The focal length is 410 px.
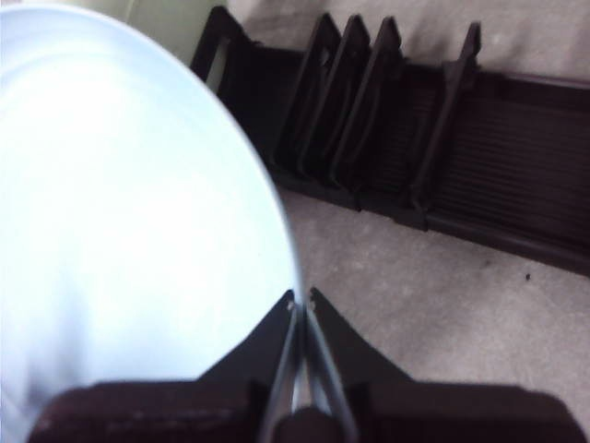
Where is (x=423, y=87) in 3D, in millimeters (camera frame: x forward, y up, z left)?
(306, 98, -89)

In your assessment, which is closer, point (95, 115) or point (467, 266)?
point (95, 115)

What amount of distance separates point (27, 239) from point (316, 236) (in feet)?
0.65

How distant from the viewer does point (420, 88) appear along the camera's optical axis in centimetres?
30.7

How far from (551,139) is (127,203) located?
0.835ft

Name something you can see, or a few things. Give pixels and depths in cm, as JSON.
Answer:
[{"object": "pale green plate", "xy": [176, 18], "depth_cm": 28.7}, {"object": "black plate rack", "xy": [516, 157], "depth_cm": 27.4}, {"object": "blue plate", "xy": [121, 204], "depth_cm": 17.7}]

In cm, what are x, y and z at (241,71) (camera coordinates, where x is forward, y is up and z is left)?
(37.6, 13.4, 5.5)

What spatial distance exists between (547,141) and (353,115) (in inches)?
5.08

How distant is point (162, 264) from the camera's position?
175 millimetres

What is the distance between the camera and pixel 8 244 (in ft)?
0.64

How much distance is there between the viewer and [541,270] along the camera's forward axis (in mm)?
263

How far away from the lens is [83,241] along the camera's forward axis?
187 mm

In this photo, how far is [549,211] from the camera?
0.26 m

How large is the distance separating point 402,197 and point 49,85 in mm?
205

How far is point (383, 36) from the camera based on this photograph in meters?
0.25

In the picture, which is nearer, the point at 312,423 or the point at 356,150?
the point at 312,423

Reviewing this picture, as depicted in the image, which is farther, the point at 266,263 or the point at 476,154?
the point at 476,154

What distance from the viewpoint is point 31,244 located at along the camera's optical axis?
0.19m
